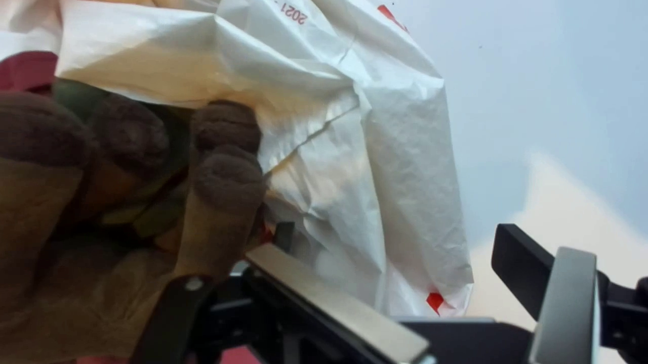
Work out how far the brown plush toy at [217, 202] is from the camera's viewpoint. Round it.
0.13 metres
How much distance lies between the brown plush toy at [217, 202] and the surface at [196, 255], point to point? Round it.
0.02 metres
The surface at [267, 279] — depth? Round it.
0.11 metres
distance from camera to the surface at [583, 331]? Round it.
0.08 metres
